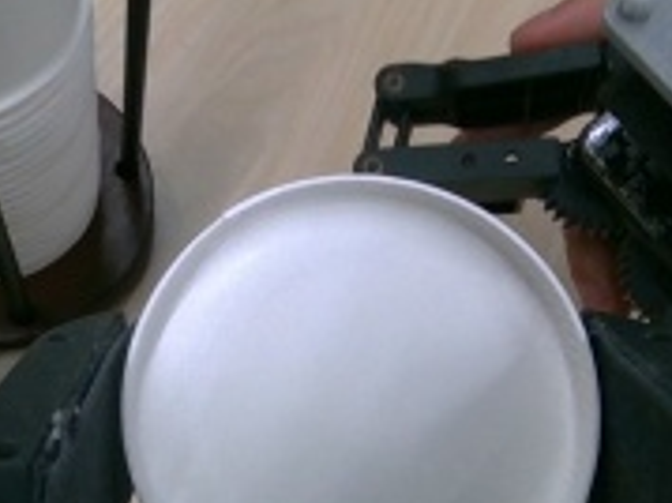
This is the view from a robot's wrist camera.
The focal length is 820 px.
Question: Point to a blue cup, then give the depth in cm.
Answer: no blue cup visible

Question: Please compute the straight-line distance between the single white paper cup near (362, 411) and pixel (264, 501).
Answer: 1.4 centimetres

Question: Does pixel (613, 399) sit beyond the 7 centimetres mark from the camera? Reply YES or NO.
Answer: YES

